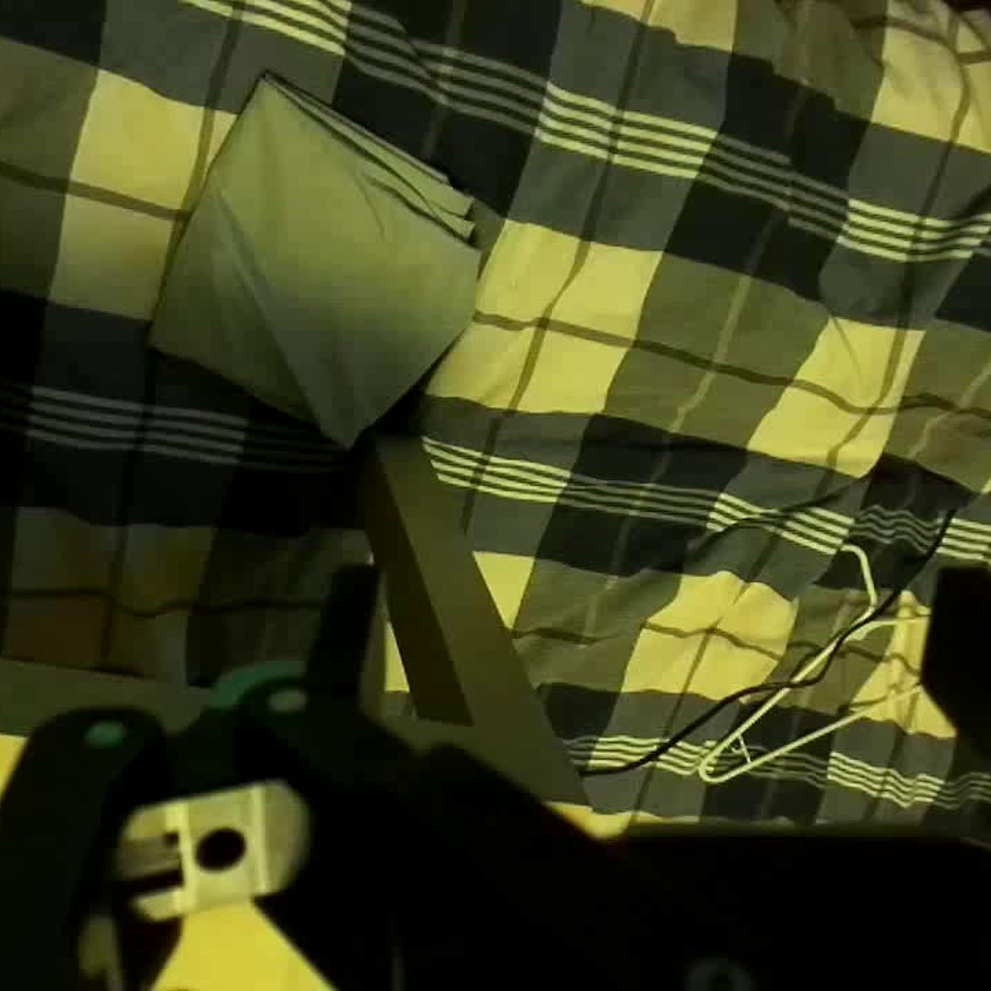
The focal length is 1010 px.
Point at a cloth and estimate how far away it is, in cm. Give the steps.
Location: (321, 280)
Opposite edges: (198, 204), (453, 339)
Size in the image = √((453 - 198)² + (339 - 204)²) = 289 px
Real size ≈ 20.3 cm
Depth = focal length × real size / size in the image = 1010 × 20.3 / 289 = 70.9 cm
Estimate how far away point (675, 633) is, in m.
1.008
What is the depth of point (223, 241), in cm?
68.4
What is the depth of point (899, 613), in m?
1.043
